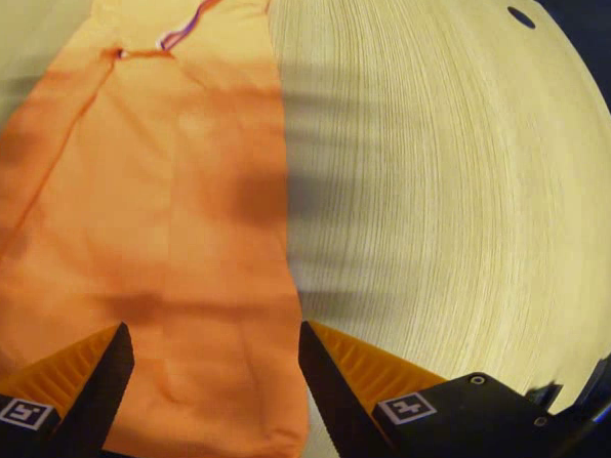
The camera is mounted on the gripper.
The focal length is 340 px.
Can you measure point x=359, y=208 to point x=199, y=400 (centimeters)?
From point x=359, y=208 to point x=199, y=400 it is 17.7 centimetres.

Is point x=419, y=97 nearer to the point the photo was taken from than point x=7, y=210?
No

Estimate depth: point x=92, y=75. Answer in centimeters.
From where the picture was taken, point x=92, y=75 is about 21.0 centimetres away.

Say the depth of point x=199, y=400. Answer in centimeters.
The estimated depth of point x=199, y=400 from the camera is 17.7 centimetres.

